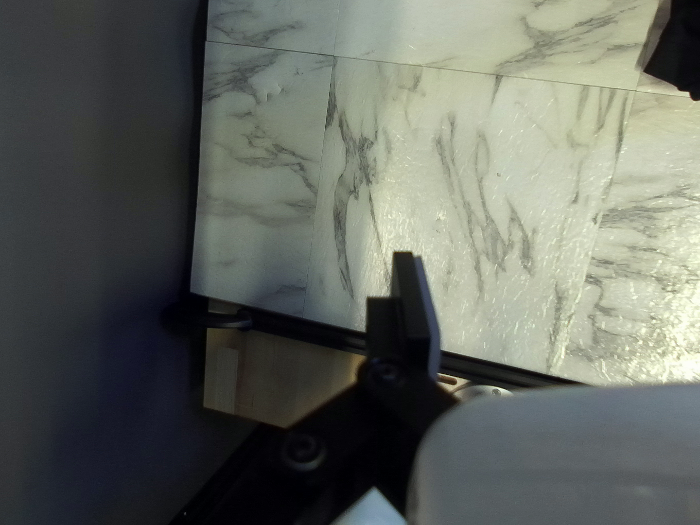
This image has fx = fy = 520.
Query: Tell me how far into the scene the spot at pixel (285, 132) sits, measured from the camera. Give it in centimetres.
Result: Approx. 61.1 cm
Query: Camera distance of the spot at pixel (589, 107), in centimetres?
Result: Approx. 52.4 cm
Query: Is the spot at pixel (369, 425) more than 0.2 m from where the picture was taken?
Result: No
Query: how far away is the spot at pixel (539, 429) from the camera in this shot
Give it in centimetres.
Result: Approx. 7.1 cm
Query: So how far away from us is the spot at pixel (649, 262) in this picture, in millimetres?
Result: Approx. 539 mm
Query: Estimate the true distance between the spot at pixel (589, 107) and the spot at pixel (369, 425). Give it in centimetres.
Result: Approx. 52.0 cm
